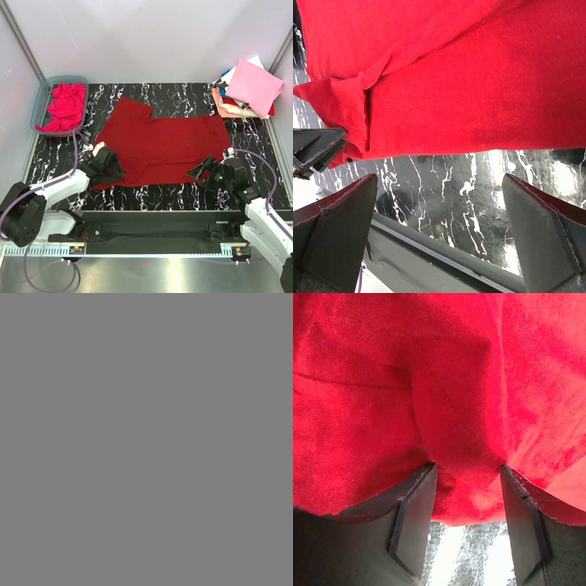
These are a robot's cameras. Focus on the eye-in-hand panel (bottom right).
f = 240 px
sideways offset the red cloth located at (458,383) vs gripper left 5 millimeters
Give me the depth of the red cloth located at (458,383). 118 millimeters
